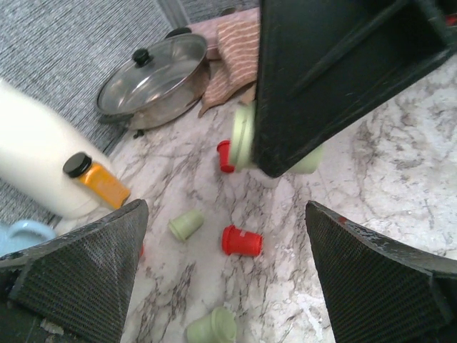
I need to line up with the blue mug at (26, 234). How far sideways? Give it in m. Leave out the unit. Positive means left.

0.316

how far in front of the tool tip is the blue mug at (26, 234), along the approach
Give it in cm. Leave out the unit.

12.5

